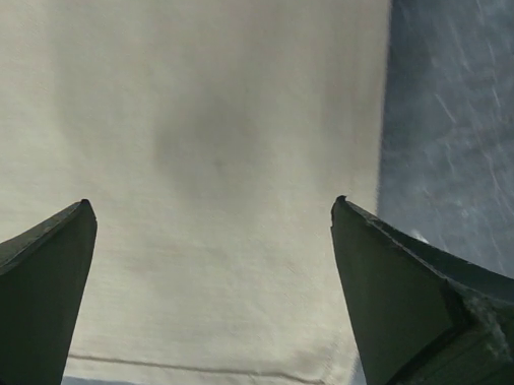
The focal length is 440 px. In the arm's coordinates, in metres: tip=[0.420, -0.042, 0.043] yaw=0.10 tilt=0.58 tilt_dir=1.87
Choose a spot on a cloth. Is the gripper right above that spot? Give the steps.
Cloth: at (128, 62)
Going straight down, the gripper lands at: (225, 173)
Error right in the image ≈ -0.039 m
Error up in the image ≈ 0.045 m
Image right, in the arm's axes = (cos(yaw), sin(yaw)) = (cos(0.10), sin(0.10)) = (0.995, 0.100)
Image up, in the arm's axes = (-sin(yaw), cos(yaw)) = (-0.100, 0.995)
Move = error right × image right + error up × image up = -0.039 × (0.995, 0.100) + 0.045 × (-0.100, 0.995) = (-0.043, 0.041) m
New position = tip + move = (0.420, -0.042) + (-0.043, 0.041) = (0.377, -0.001) m
Length of the move = √((-0.043)² + 0.041²) = 0.059 m
Lined up (within 0.02 m)? 0.059 ≥ 0.02, so no
